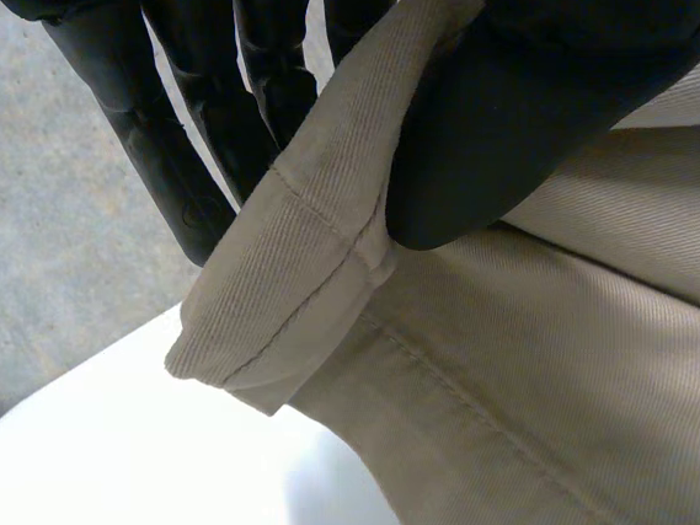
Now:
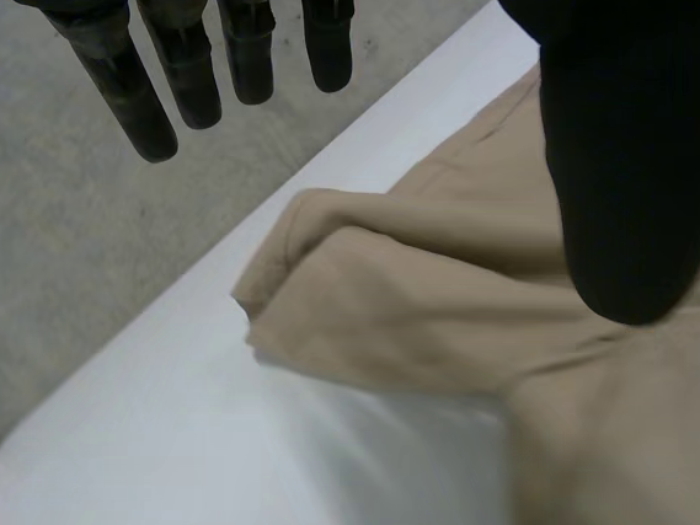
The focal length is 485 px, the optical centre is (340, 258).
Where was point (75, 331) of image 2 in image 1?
[109, 306]
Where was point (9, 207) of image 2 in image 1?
[69, 159]
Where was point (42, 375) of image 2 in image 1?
[65, 347]
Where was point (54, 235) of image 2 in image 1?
[109, 198]
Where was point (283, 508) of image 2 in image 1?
out of view
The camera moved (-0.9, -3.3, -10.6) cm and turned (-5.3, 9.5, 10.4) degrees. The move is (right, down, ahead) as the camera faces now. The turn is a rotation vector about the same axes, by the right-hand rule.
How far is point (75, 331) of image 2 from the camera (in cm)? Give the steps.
Match in image 1: (109, 306)
Lens distortion: small
Without the rotation = (109, 306) rotated by (5.3, -9.5, -10.4) degrees = (14, 316)
Parallax in x = 14 − 75 = -61 px
Pixels from centre = 14 − 340 = -326 px
Depth = (focal length × move right − pixels from centre × move ahead) / parallax = (485 × (-0.9) − (-326) × (-10.6)) / (-61) = (-436.5 − 3455.6) / (-61) = -3892.1 / (-61) = 63.8 cm
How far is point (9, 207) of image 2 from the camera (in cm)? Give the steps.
Match in image 1: (69, 159)
Lens distortion: small
Without the rotation = (69, 159) rotated by (5.3, -9.5, -10.4) degrees = (-76, 163)
Parallax in x = -76 − 9 = -85 px
Pixels from centre = -76 − 340 = -416 px
Depth = (focal length × move right − pixels from centre × move ahead) / parallax = (485 × (-0.9) − (-416) × (-10.6)) / (-85) = (-436.5 − 4409.6) / (-85) = -4846.1 / (-85) = 57.0 cm
